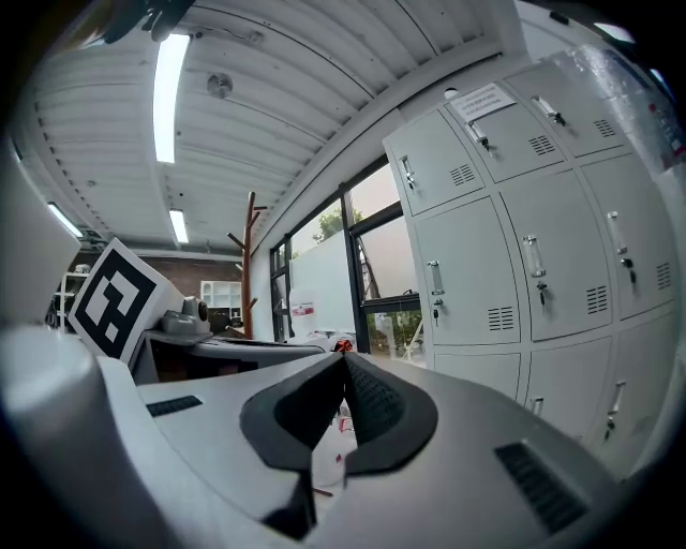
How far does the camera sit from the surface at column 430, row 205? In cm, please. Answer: It's about 48.9 cm away.
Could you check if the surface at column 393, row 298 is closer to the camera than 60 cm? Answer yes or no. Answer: No
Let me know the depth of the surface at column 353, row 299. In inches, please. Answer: 64.7 in or so.
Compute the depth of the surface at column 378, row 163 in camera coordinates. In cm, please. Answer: It's roughly 156.9 cm from the lens.
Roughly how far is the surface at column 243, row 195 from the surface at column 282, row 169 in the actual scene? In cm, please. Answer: Straight line: 82.4 cm.
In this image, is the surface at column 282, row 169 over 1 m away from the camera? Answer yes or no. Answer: Yes
